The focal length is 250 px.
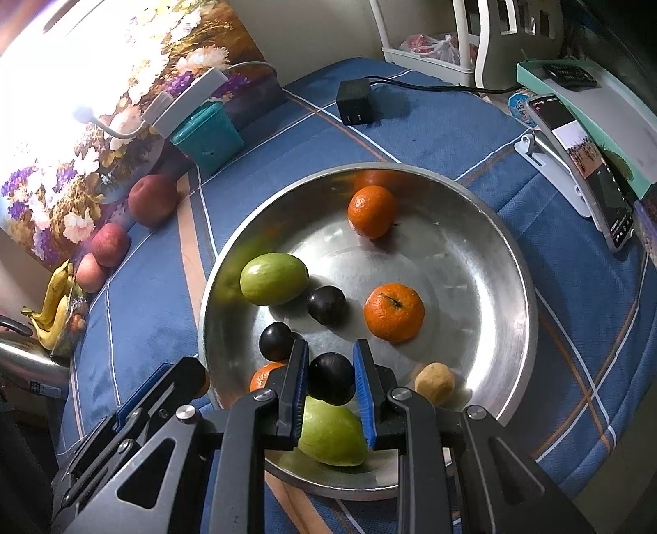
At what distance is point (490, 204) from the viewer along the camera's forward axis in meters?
0.18

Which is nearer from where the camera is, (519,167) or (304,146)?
(519,167)

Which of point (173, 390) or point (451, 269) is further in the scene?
point (451, 269)

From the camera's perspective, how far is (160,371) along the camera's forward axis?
130 mm

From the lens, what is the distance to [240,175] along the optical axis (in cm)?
28.4

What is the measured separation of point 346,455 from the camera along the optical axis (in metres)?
0.12

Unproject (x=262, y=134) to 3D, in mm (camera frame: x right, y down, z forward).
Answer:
(-95, -214, 312)

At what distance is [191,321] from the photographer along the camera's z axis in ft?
0.72

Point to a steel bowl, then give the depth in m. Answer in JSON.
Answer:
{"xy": [518, 263], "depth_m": 0.123}

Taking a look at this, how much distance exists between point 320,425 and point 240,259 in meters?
0.14

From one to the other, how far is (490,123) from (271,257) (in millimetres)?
293

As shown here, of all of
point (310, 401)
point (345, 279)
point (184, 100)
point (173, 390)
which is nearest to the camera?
point (173, 390)

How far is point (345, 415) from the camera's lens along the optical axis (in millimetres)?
132

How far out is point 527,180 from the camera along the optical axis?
17.2 centimetres

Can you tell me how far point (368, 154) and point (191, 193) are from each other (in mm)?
247

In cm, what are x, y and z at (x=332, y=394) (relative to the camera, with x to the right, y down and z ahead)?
(0.2, 5.3, 11.0)

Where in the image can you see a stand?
(553,175)

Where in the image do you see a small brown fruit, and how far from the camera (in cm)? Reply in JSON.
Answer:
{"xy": [434, 383], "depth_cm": 12.7}

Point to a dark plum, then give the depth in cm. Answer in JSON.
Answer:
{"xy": [331, 379], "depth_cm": 11.0}

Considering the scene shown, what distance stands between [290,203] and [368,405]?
0.17 m

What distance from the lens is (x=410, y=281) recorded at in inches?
6.90

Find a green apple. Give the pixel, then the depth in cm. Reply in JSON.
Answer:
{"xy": [333, 438], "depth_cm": 12.0}
